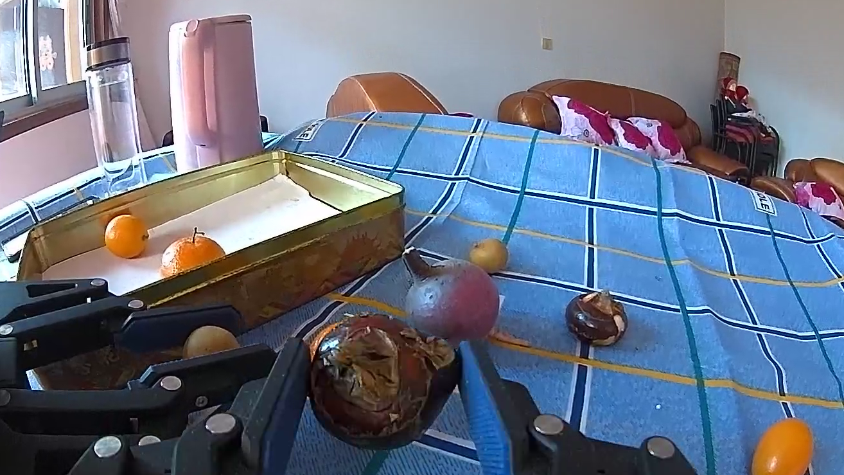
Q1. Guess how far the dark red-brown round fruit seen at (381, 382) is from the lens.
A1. It's roughly 4 inches from the lens.

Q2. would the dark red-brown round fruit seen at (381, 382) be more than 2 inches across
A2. No.

